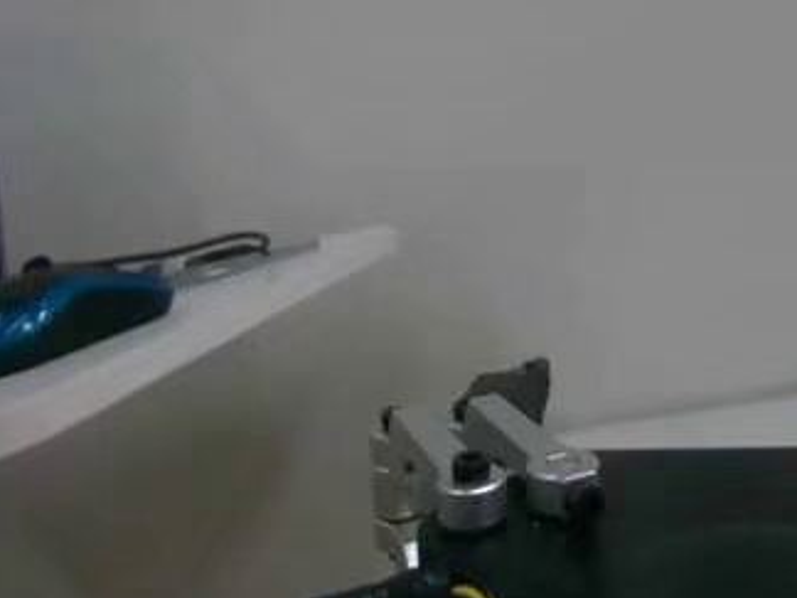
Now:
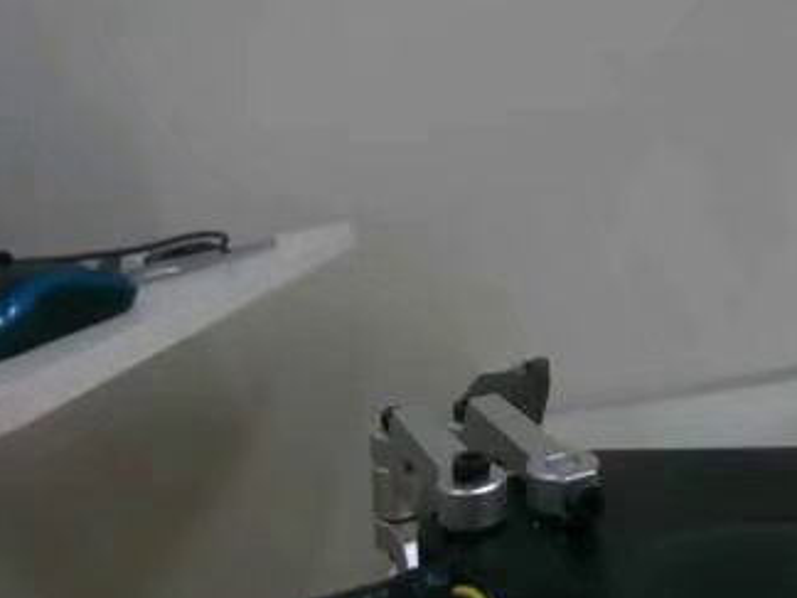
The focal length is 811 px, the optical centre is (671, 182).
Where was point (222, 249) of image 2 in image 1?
[263, 251]
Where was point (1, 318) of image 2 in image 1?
[30, 324]
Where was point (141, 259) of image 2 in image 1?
[181, 262]
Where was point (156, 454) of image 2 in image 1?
[201, 463]
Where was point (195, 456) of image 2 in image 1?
[240, 466]
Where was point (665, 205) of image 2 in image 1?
[720, 199]
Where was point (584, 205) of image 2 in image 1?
[635, 200]
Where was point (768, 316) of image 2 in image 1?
out of view
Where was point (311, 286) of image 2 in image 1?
[354, 290]
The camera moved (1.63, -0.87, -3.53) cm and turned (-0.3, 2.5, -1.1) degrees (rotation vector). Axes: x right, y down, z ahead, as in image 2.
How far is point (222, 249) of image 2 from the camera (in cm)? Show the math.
In image 1: (263, 251)
Lens distortion: small
Corrected for the turn = (263, 251) rotated by (0.3, -2.5, 1.1) degrees = (217, 240)
Shift in y = 240 − 249 = -9 px, too small to triangulate
Depth by eye ≈ 57.3 cm
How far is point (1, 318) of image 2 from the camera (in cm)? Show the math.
In image 1: (30, 324)
Lens distortion: too large to triangulate
Depth by eye ≈ 37.5 cm
